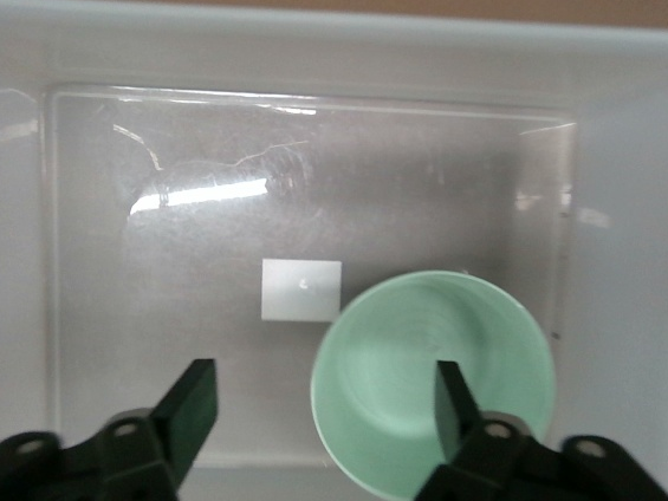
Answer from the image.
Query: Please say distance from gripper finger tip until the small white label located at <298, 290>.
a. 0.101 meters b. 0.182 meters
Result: a. 0.101 meters
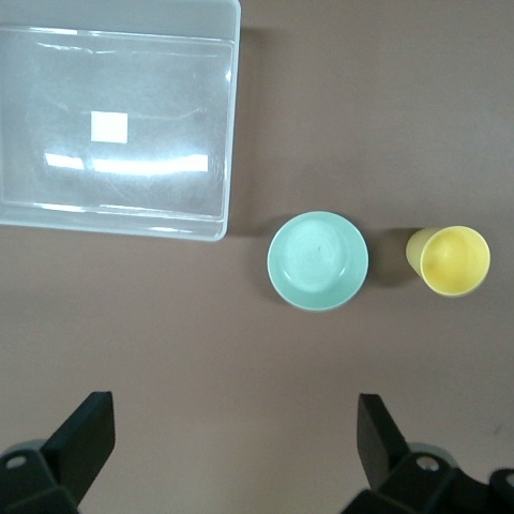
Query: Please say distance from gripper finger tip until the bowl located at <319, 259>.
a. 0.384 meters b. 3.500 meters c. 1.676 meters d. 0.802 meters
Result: a. 0.384 meters
